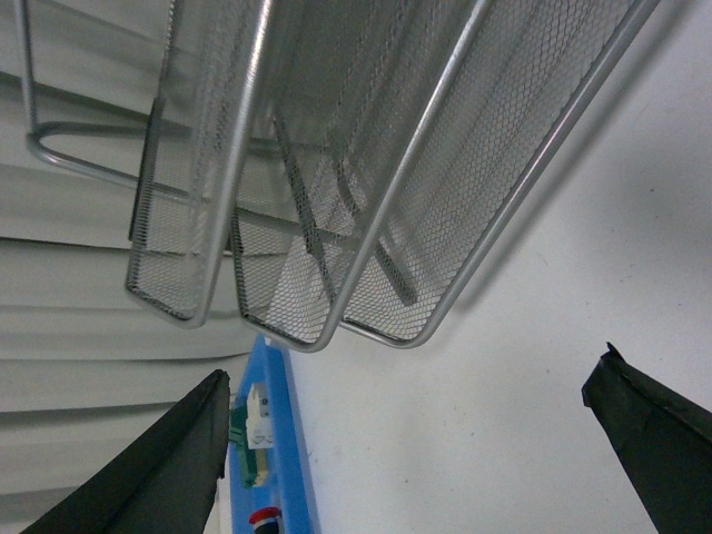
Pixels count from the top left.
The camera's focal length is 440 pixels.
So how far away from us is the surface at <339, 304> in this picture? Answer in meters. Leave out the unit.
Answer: 0.207
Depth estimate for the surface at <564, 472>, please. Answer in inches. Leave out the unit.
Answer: 8.0
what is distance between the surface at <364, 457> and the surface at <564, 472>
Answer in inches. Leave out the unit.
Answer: 8.2
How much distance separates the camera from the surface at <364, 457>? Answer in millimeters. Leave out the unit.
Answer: 377
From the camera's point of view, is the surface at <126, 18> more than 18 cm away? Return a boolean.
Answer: True
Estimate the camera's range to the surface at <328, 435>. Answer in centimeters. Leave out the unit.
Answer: 44.9
